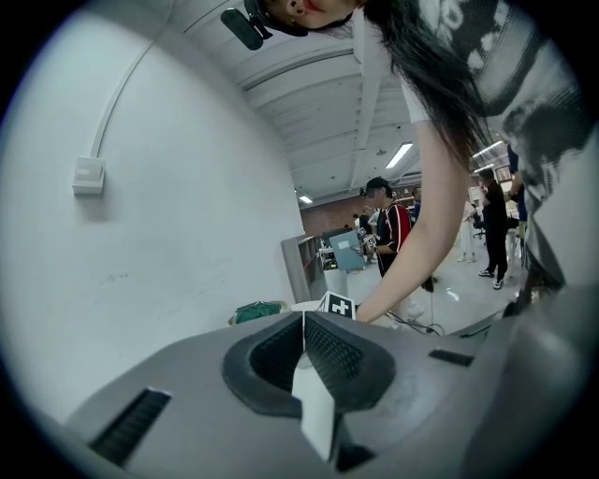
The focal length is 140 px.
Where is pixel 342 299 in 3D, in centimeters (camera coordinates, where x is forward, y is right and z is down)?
(26.6, 8.4, 12.3)

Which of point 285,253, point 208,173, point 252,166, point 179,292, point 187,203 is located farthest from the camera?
point 285,253

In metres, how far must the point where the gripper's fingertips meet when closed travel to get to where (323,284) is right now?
2.021

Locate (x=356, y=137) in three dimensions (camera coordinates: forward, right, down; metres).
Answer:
(2.244, 1.062, -1.958)

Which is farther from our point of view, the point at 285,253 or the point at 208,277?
the point at 285,253

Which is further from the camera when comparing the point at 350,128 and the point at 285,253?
the point at 350,128

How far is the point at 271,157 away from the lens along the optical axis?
147.9 centimetres

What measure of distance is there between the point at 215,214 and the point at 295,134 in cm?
216.5

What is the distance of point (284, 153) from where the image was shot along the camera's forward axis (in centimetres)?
197.9

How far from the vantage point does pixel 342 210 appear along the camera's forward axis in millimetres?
3955

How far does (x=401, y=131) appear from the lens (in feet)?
6.739

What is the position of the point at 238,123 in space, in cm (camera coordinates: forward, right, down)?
(88.9, -50.1, -93.8)

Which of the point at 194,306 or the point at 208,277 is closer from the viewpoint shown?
the point at 194,306

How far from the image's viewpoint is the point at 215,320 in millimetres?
482

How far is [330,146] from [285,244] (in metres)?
2.396

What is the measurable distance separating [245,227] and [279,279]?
50.4cm

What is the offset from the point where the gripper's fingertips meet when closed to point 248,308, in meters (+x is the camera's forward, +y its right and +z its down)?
(0.326, -0.185, 0.182)

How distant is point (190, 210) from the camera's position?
48.2cm

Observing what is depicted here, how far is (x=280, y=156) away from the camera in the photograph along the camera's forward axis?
5.887 ft

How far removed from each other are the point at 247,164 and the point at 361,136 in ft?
7.191

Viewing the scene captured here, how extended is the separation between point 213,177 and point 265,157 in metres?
0.861

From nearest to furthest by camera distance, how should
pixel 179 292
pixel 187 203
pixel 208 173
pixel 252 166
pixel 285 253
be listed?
1. pixel 179 292
2. pixel 187 203
3. pixel 208 173
4. pixel 252 166
5. pixel 285 253

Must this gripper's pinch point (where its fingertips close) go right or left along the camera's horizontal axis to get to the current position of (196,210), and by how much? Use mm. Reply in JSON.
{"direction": "left", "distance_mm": 447}

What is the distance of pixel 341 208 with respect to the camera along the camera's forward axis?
3954mm

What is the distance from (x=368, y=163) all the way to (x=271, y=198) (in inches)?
137.06

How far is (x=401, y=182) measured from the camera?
375.5 cm

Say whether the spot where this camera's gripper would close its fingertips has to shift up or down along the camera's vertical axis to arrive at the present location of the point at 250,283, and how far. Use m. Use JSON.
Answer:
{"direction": "down", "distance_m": 0.196}
